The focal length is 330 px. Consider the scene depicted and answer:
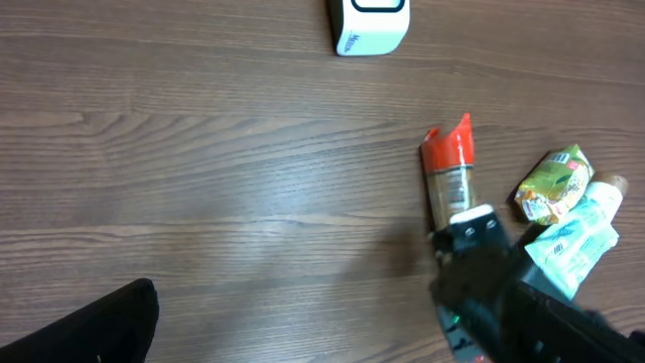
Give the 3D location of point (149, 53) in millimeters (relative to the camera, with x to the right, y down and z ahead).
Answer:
(-204, -150, 380)

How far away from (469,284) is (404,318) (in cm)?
22.4

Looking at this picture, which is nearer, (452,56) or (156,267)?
(156,267)

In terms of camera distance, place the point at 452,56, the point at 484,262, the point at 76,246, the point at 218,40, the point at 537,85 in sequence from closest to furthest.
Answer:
1. the point at 484,262
2. the point at 76,246
3. the point at 218,40
4. the point at 452,56
5. the point at 537,85

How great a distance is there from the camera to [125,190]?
35.1 centimetres

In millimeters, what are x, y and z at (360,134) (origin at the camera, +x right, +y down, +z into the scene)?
(48, -63, 432)

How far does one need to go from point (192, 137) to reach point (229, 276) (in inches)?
6.46

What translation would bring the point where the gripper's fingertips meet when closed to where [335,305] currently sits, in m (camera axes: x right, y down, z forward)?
(0.014, 0.112, 0.295)

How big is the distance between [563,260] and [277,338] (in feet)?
1.21

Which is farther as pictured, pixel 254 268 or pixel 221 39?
pixel 221 39

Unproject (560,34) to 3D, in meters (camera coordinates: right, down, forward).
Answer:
(0.409, -0.255, 0.559)

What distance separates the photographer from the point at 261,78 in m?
0.41

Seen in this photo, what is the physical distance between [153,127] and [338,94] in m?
0.23

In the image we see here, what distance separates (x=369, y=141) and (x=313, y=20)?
18.1 cm

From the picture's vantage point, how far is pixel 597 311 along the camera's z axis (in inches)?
19.08

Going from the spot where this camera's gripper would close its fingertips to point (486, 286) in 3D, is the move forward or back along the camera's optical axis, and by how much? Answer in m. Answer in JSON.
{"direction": "forward", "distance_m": 0.103}

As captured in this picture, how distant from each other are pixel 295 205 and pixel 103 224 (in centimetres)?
20.6

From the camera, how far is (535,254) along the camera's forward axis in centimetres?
41.0

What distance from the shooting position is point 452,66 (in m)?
0.49

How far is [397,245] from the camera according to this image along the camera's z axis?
0.42 metres

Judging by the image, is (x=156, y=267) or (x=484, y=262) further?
(x=156, y=267)

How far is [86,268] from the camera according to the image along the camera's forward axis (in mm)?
331

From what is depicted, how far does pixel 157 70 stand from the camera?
379 millimetres

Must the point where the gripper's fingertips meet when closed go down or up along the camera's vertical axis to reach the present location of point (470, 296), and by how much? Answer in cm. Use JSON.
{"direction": "down", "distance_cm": 3.8}

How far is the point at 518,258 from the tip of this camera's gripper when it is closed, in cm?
16.1

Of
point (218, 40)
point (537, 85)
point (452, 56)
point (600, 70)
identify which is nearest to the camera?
point (218, 40)

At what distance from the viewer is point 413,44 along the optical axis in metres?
0.48
